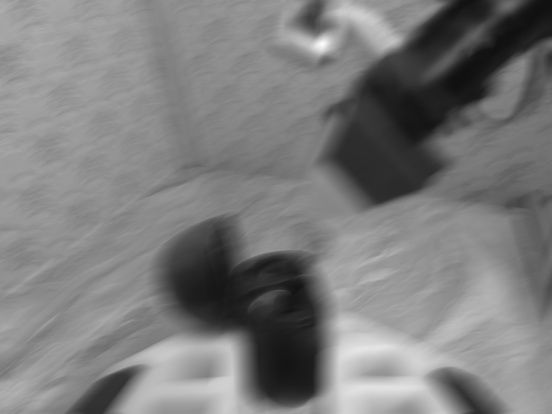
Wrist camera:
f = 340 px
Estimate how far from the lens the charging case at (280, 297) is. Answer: 8.5 cm
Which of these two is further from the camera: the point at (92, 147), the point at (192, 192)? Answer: The point at (192, 192)
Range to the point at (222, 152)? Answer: 84.7 cm
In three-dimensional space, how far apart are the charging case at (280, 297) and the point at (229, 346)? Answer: 2.0 cm
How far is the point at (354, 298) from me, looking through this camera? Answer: 44.6 cm
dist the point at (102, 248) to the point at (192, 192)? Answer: 21.5 cm
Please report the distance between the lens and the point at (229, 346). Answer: 7.0 cm
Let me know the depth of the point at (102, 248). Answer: 58.4 cm
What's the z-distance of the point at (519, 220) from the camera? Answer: 55.5 cm
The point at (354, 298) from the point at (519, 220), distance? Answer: 33.3 cm
